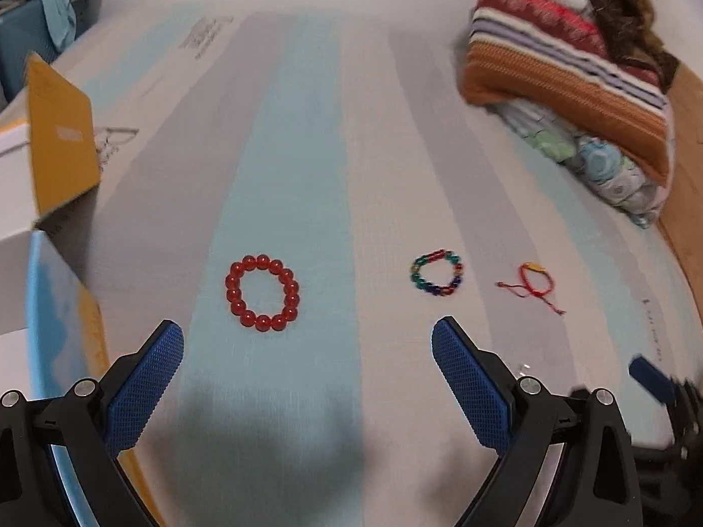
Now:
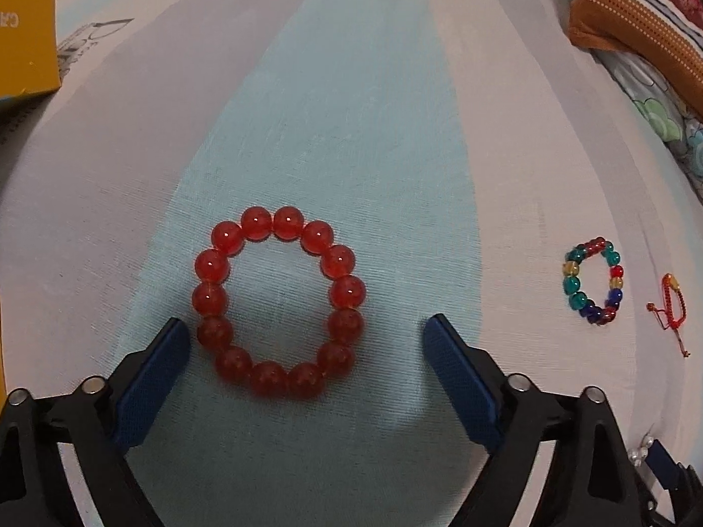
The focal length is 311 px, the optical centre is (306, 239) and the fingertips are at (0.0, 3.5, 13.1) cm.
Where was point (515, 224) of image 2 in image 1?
[379, 251]
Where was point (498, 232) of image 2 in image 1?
[369, 255]
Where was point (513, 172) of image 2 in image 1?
[382, 223]
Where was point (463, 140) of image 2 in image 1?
[350, 212]
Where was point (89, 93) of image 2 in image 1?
[128, 190]
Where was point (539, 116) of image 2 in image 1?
[412, 182]
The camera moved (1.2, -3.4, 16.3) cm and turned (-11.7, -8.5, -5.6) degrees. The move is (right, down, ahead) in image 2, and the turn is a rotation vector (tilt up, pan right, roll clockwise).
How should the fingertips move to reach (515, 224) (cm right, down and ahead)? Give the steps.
Match in image 1: (379, 251)
Lens distortion: too large to triangulate
Estimated depth ≈ 14.1 cm
Right of the camera ≈ 11.4 cm
Down from the camera ≈ -0.8 cm
Offset = (right, down, depth) - fingertips = (11.4, -0.8, 14.1) - (0.0, 3.5, 13.1) = (11.4, -4.3, 1.0) cm
Between the fingers? no
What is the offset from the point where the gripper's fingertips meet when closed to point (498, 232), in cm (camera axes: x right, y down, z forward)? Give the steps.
Match in image 1: (369, 255)
Lens distortion: too large to triangulate
Estimated depth ≈ 13.8 cm
Right of the camera ≈ 9.9 cm
Down from the camera ≈ -0.4 cm
Offset = (right, down, depth) - fingertips = (9.9, -0.4, 13.8) - (0.0, 3.5, 13.1) = (9.9, -3.9, 0.7) cm
Between the fingers? no
